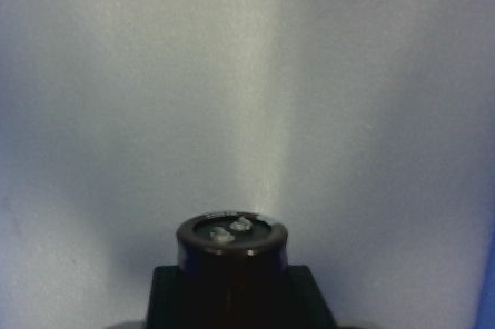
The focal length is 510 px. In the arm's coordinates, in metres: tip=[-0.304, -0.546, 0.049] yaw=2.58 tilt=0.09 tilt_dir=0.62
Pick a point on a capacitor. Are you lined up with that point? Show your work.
Capacitor: at (231, 262)
Where the gripper would land: (229, 255)
Offset right in the image ≈ -0.001 m
Offset up in the image ≈ 0.026 m
Image right, in the arm's axes = (cos(yaw), sin(yaw)) = (cos(2.58), sin(2.58)) = (-0.846, 0.533)
Image up, in the arm's axes = (-sin(yaw), cos(yaw)) = (-0.533, -0.846)
Move = offset right · image right + offset up · image up = -0.001 · (-0.846, 0.533) + 0.026 · (-0.533, -0.846) = (-0.013, -0.023) m
Goal = tip + move = (-0.304, -0.546) + (-0.013, -0.023) = (-0.317, -0.569) m
Length of the move = √((-0.013)² + (-0.023)²) = 0.026 m
Lined up (within 0.02 m)? 0.026 ≥ 0.02, so no
